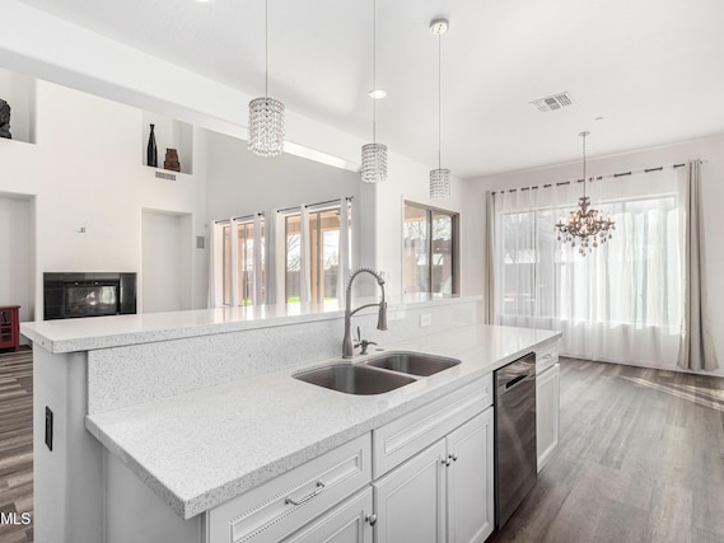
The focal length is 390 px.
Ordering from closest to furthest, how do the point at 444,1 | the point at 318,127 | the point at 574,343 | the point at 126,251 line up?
1. the point at 444,1
2. the point at 318,127
3. the point at 574,343
4. the point at 126,251

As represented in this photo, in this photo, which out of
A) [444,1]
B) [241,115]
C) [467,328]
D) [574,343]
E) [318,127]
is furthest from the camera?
[574,343]

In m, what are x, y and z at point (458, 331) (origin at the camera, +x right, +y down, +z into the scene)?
(0.68, 0.43, 2.80)

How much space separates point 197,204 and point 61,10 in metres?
5.53

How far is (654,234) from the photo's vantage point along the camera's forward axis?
5.07 m

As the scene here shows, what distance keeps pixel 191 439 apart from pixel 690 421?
4062 millimetres

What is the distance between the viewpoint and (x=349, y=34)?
104 inches

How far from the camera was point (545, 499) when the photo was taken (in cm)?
224

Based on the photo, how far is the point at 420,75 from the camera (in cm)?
319

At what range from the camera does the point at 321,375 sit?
68.5 inches

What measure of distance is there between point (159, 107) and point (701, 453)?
15.5ft

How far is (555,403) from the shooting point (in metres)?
2.66

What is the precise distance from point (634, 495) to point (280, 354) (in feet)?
7.22

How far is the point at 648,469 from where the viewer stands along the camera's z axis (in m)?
2.58

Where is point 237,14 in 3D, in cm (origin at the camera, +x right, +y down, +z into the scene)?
(-78, -160, 240)

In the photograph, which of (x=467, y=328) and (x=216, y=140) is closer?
(x=467, y=328)

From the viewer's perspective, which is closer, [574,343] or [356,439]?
[356,439]

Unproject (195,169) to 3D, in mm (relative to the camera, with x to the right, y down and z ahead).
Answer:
(-3334, -2031, 7649)

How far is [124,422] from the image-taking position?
42.9 inches

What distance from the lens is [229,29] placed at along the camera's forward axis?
2.55 meters

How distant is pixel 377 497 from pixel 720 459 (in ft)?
9.43

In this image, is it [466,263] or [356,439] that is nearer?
[356,439]

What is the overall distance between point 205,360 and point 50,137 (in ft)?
21.7
